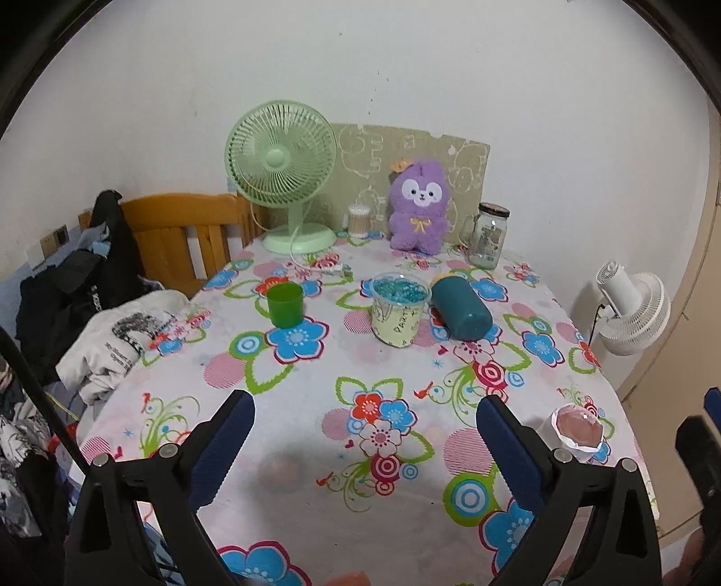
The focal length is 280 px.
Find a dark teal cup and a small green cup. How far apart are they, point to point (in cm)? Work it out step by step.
Dark teal cup: pixel (460, 307), depth ≈ 36.4 cm
Small green cup: pixel (285, 304), depth ≈ 35.7 cm
Difference in the image plane ≈ 23.6 cm
Depth difference = 36.4 - 35.7 = 0.7 cm
Straight-line distance = sqrt(difference in the image plane^2 + depth difference^2) = sqrt(23.6^2 + 0.7^2) = 23.6 cm
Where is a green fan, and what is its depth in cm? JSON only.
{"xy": [282, 171], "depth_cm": 44.2}
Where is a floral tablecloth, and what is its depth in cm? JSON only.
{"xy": [316, 406], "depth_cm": 28.0}
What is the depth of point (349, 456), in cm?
23.5
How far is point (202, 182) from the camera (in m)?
0.653
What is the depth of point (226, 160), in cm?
43.2
